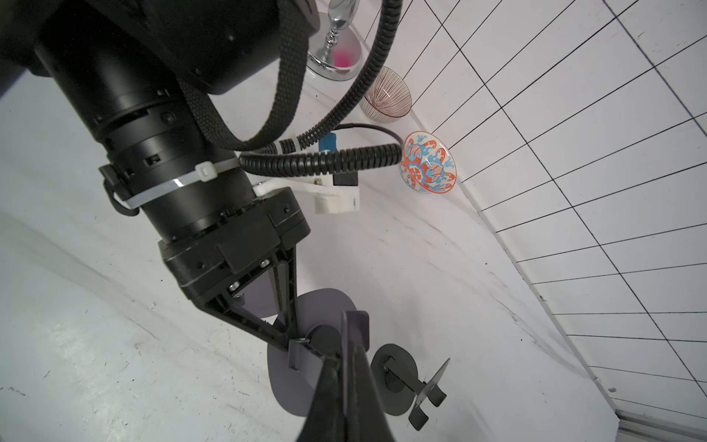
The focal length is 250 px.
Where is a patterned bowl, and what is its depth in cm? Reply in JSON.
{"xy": [428, 168], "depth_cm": 50.5}
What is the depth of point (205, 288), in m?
0.12
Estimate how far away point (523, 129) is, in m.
0.46
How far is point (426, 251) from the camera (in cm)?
46.2
